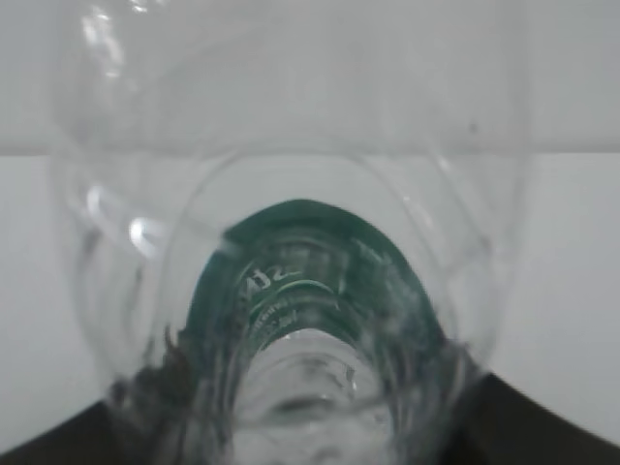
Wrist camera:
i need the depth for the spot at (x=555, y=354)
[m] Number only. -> 0.232
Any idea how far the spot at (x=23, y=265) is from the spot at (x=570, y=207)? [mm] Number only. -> 375
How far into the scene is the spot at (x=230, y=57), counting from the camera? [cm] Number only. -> 33.9
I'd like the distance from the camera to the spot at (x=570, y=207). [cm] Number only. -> 32.9
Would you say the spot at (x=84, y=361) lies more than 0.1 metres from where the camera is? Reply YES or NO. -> YES
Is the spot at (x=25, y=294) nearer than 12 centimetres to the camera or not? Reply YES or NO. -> NO
